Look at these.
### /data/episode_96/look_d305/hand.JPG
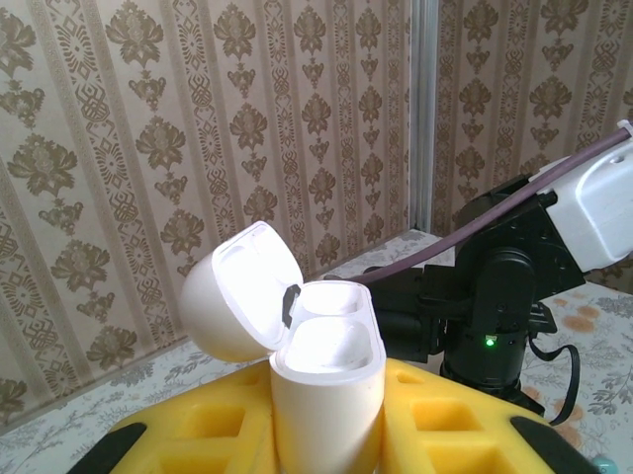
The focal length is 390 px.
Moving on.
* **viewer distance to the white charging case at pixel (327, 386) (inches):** 2.4
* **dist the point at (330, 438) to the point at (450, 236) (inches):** 8.1
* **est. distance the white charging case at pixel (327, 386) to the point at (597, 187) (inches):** 8.7
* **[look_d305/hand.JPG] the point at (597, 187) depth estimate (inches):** 8.3
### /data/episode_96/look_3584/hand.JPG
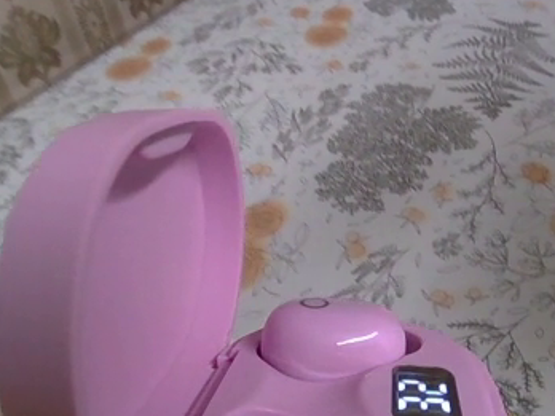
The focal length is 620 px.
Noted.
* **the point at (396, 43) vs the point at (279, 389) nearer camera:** point at (279, 389)
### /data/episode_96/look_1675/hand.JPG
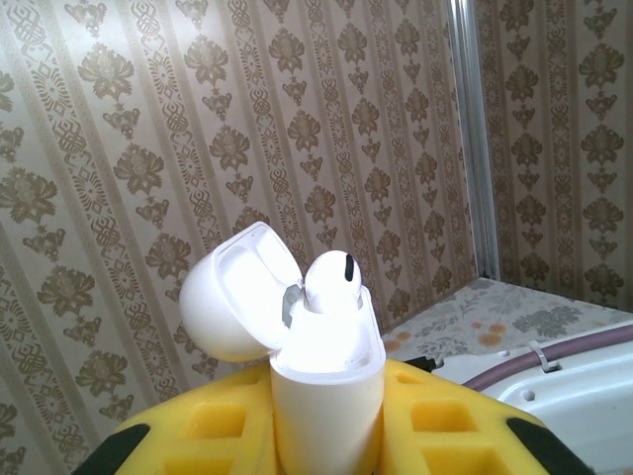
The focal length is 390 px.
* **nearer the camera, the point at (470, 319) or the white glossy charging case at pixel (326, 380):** white glossy charging case at pixel (326, 380)
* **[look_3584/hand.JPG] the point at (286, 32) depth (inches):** 23.3
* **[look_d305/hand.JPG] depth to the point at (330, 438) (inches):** 2.5
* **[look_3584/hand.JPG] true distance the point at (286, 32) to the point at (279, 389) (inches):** 21.4
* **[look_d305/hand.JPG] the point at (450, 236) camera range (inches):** 9.8
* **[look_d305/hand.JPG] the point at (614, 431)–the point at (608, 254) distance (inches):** 12.0
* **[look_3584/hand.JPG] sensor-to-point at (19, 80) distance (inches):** 23.0
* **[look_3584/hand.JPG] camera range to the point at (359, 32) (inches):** 22.6
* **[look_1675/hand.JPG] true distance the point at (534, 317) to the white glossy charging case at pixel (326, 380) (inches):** 31.6
